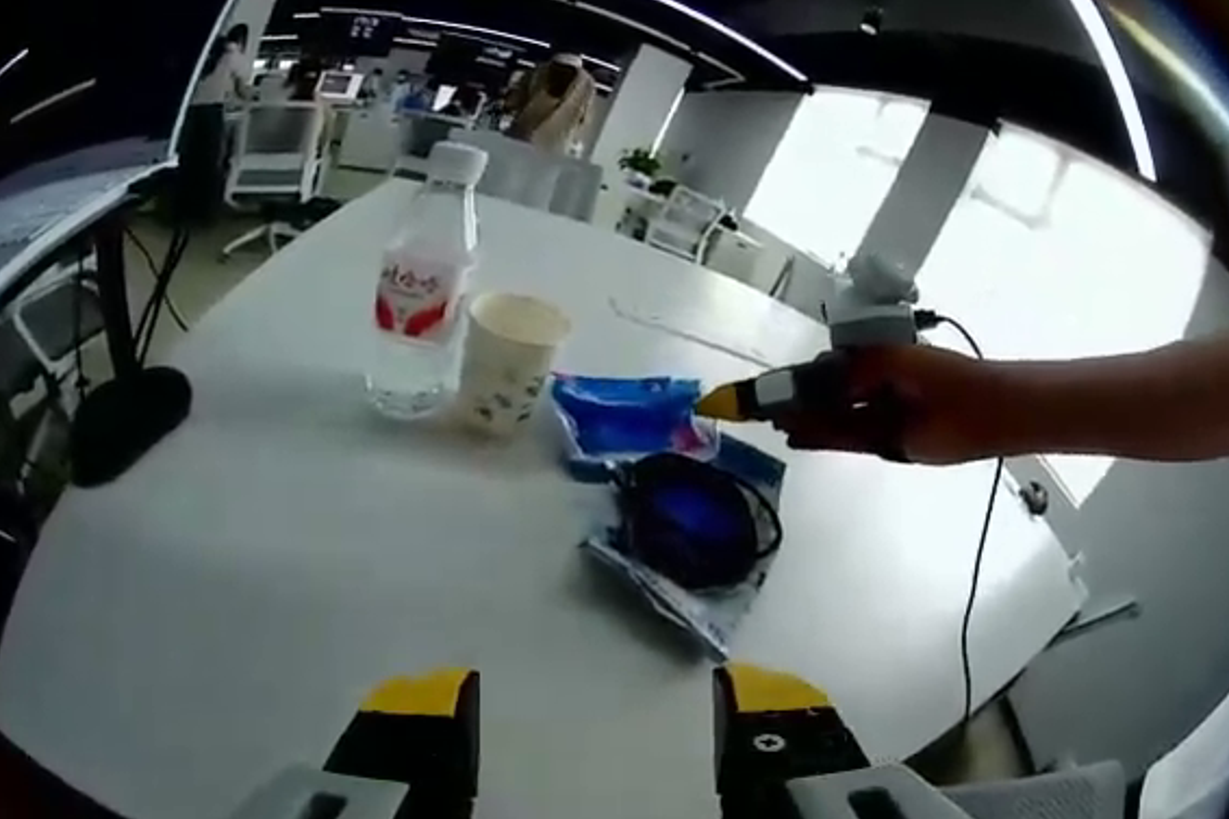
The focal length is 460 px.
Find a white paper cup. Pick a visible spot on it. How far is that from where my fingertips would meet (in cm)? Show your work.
Where the fingertips would meet: at (589, 650), depth ≈ 12.4 cm
White paper cup: at (504, 372), depth ≈ 26.2 cm
Ahead = object depth - fingertip depth = 26.2 - 12.4 = 13.8 cm
Right of the fingertips ≈ -5.2 cm
Down from the fingertips ≈ -11.0 cm
Distance = sqrt(ahead^2 + right^2 + down^2) = sqrt(13.8^2 + (-5.2)^2 + (-11.0)^2) = 18.4 cm
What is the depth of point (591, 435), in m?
0.32
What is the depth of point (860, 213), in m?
2.71
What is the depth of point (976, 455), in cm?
21.2
